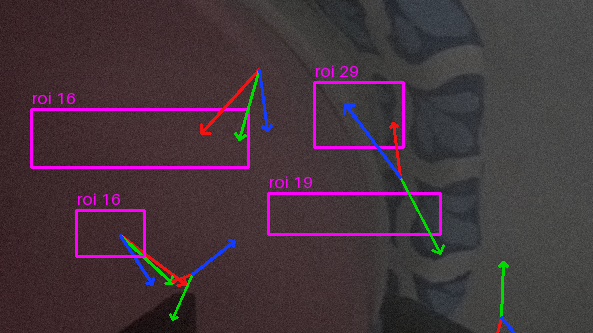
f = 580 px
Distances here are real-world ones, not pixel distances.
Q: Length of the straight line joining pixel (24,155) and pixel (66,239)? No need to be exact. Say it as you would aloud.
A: three centimetres
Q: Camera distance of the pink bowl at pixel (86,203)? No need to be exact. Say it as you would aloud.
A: seventeen centimetres
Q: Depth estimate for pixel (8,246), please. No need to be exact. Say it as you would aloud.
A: seventeen centimetres
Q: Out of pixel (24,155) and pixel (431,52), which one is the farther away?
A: pixel (24,155)
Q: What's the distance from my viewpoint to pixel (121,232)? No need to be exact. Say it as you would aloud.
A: eighteen centimetres
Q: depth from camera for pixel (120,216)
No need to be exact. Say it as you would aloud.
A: seventeen centimetres
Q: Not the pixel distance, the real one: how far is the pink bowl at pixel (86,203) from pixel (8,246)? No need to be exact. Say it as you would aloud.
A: three centimetres
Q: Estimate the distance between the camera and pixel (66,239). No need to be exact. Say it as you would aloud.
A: seventeen centimetres
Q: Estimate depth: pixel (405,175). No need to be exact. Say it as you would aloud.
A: seventeen centimetres
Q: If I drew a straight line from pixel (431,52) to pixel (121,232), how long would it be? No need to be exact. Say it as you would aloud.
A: ten centimetres
